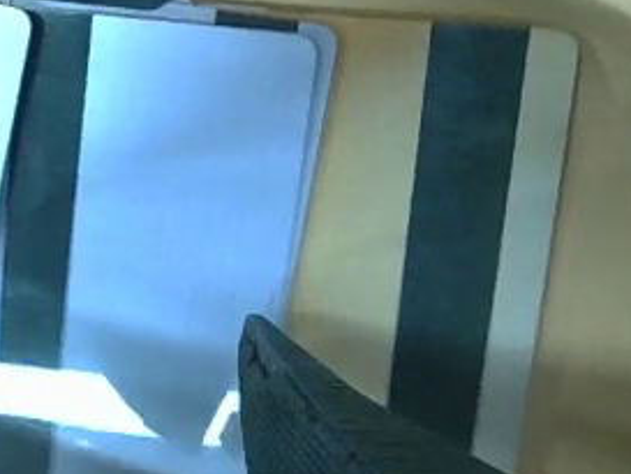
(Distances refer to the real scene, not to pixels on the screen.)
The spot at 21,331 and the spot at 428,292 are 0.067 m apart.
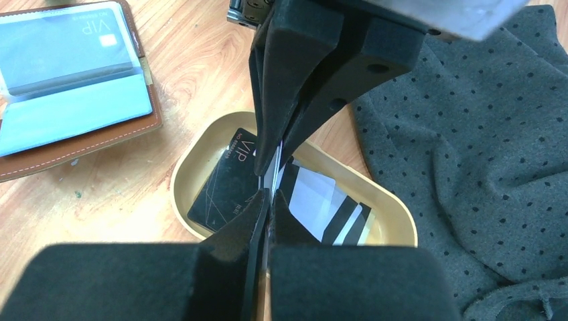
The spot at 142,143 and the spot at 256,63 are 0.128 m apart.
